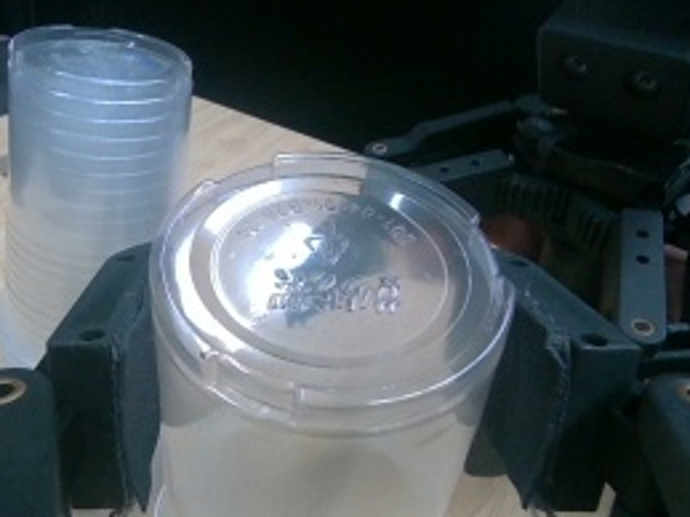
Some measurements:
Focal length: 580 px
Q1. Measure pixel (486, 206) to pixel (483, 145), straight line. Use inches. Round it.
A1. My estimate is 1in.

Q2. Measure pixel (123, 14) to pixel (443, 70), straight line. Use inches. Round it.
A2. My estimate is 28in.

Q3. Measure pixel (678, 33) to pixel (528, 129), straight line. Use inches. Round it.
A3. My estimate is 2in.

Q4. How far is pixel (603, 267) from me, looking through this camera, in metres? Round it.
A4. Pixel (603, 267) sits about 0.18m away.

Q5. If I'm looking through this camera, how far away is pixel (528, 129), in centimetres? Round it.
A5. It's 20cm away.

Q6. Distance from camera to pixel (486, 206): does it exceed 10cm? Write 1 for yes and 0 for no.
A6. 1

